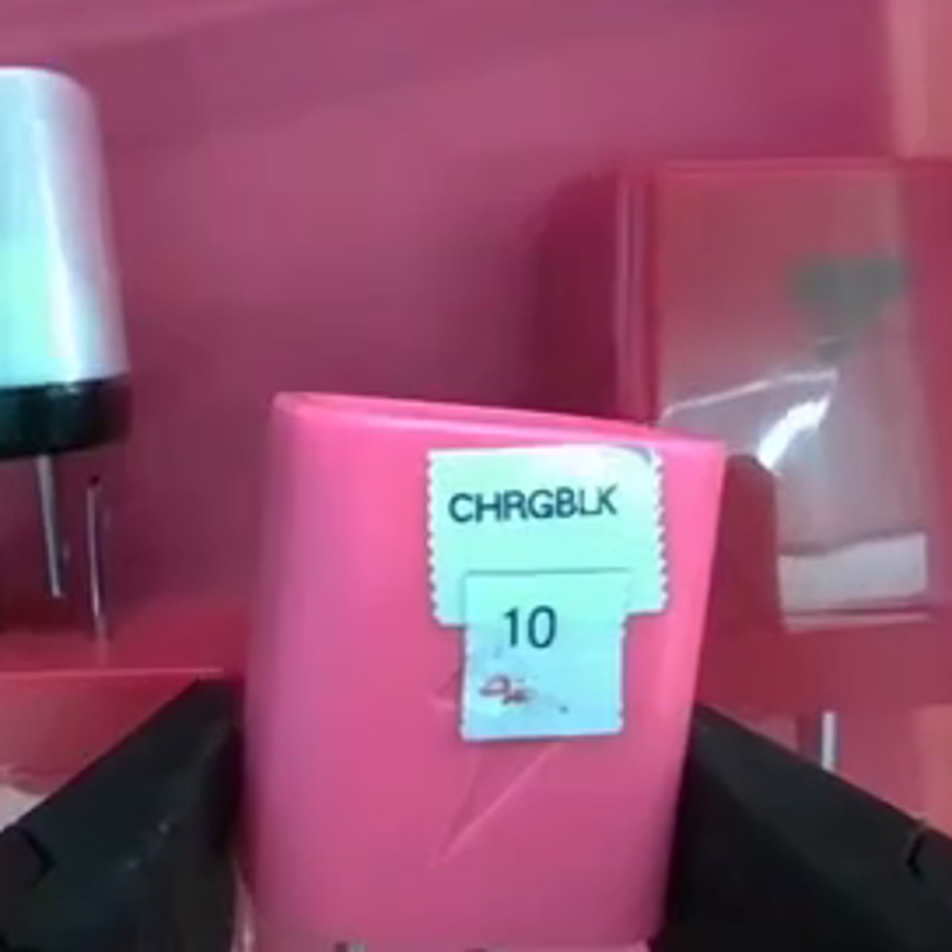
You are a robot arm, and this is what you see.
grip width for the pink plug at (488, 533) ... 3 centimetres
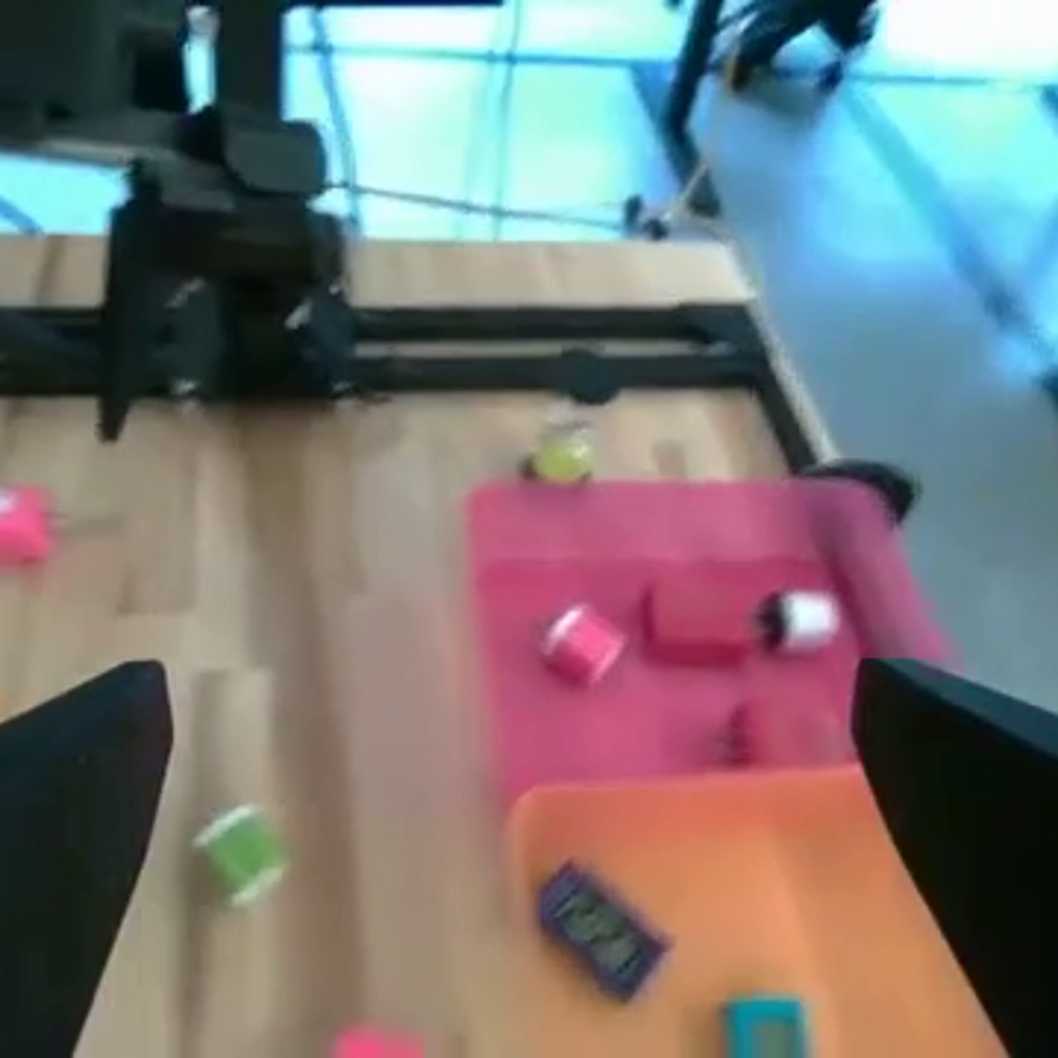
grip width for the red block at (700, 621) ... 6 centimetres
